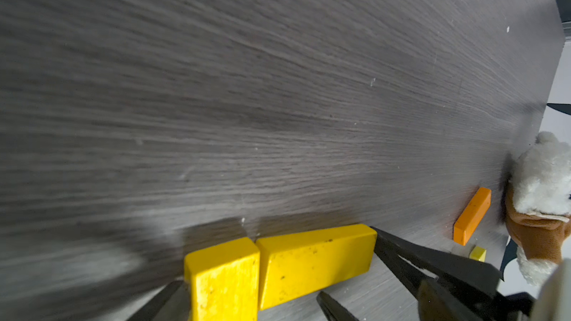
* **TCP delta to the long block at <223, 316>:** 31 millimeters to the left, 11 millimeters down, 1 millimeter back
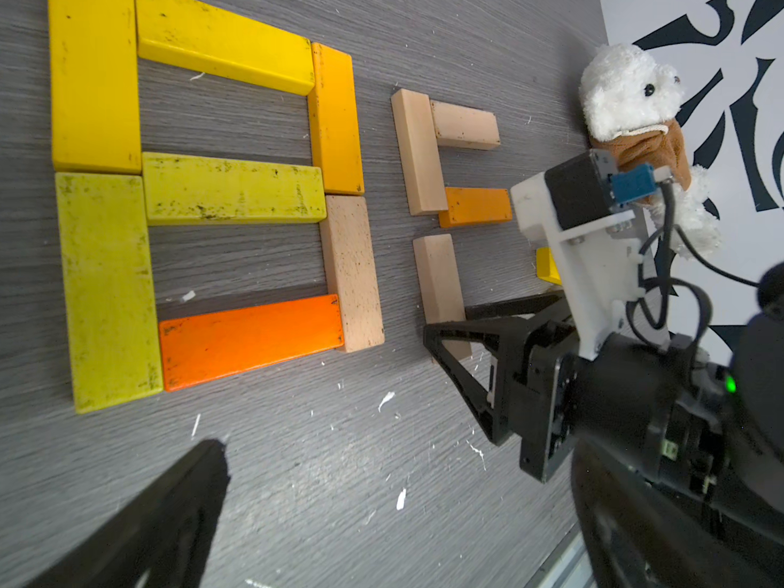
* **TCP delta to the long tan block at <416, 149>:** 21 millimeters to the right, 35 millimeters up, 216 millimeters forward
